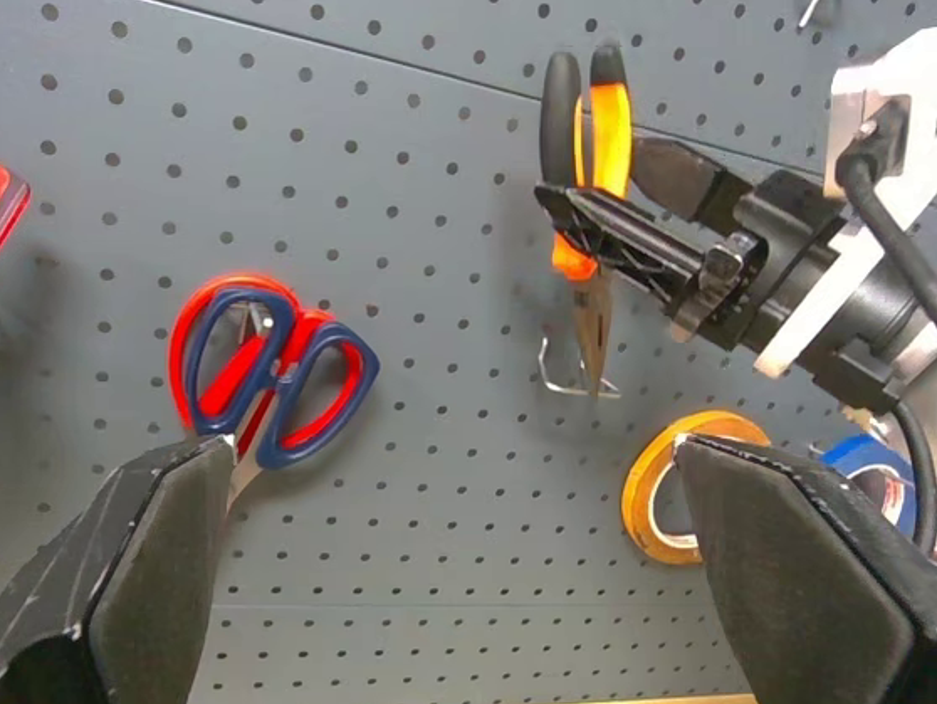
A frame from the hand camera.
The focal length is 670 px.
Query: If the two objects switched spots, which would shift left in the camera's view, the yellow roll near (669, 548) or the scissors near (247, 404)? Return JSON.
Result: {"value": "the yellow roll"}
Query: Looking from the camera, should the label 'the scissors near (247, 404) is on the left of the yellow roll near (669, 548)' be rejected? Return JSON.
Result: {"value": "no"}
Query: If y counts upward from the bottom of the image, does max(y of the scissors near (247, 404), y of the yellow roll near (669, 548)) equal the y of the scissors near (247, 404)? Return JSON.
Result: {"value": "yes"}
